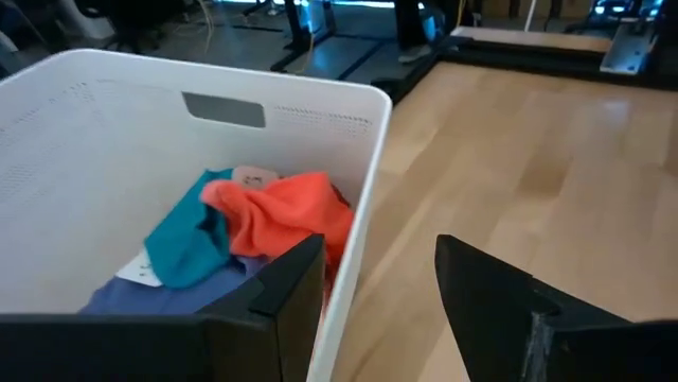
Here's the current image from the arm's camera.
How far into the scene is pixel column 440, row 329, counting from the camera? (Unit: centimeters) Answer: Its depth is about 32.5 centimeters.
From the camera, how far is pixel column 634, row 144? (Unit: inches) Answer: I'd estimate 17.9 inches.
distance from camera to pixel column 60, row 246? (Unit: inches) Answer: I'd estimate 11.7 inches.
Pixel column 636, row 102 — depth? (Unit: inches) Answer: 20.3 inches.
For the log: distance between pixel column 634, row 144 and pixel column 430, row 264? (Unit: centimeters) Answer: About 33.7 centimeters apart.
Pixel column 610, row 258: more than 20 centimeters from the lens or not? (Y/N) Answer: Y.
